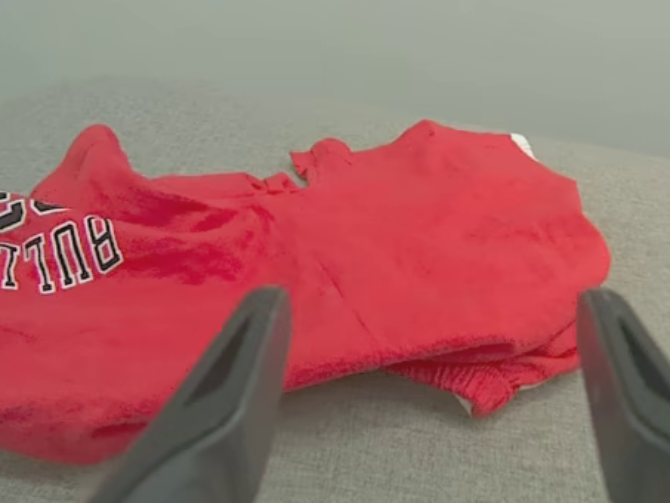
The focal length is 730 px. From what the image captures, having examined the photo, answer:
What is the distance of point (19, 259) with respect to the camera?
0.29 meters

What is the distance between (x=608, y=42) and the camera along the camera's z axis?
0.74m

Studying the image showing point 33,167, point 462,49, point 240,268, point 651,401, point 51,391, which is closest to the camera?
point 651,401

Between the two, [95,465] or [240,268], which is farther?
[240,268]

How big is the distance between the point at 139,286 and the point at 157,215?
0.115 ft

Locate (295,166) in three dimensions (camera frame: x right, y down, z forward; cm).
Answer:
(-2.1, -4.8, 40.9)

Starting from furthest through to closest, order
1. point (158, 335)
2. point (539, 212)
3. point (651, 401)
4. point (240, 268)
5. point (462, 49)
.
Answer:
point (462, 49)
point (539, 212)
point (240, 268)
point (158, 335)
point (651, 401)

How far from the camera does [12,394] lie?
22.7 centimetres

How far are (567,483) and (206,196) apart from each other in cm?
19.1

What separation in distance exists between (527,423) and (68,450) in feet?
0.53

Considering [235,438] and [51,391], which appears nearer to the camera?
[235,438]

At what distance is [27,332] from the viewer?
245 millimetres

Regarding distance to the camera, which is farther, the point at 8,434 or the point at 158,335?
the point at 158,335

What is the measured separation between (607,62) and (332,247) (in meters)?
0.57

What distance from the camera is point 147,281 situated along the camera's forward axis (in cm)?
28.9

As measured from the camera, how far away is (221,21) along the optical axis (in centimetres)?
81.3

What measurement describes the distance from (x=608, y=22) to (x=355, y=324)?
605 mm

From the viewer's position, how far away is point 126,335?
0.831ft

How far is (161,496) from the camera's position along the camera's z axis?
0.242ft

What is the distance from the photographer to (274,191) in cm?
33.0

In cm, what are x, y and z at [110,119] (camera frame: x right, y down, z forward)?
(-13.8, -8.3, 46.6)

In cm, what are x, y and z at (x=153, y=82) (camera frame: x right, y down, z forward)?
(-12.7, -12.0, 52.8)

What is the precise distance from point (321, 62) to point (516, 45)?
0.21m
